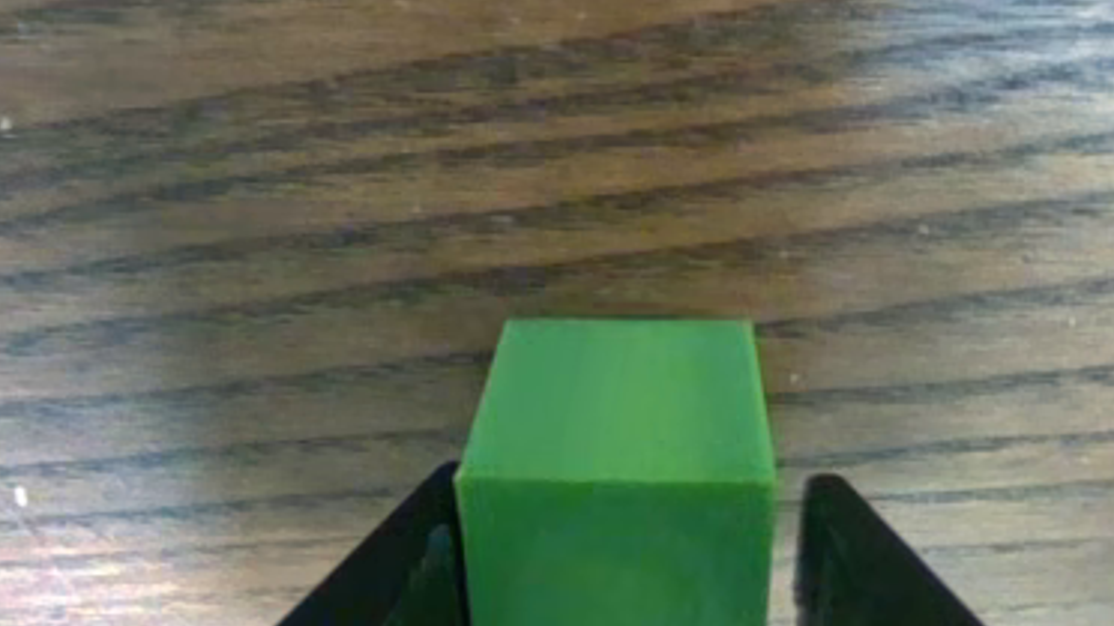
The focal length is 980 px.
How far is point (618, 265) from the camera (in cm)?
10.0
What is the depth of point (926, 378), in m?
0.104
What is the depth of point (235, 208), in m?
0.098
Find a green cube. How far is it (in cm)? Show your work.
Position in the image: (618, 465)
Opposite edges: (462, 513), (774, 513)
Span in pixels = 774 − 462 = 312 px
Physical span ≈ 2.4 cm
Depth = focal length × physical span ÷ span in pixels = 980 × 2.4 ÷ 312 = 7.5 cm
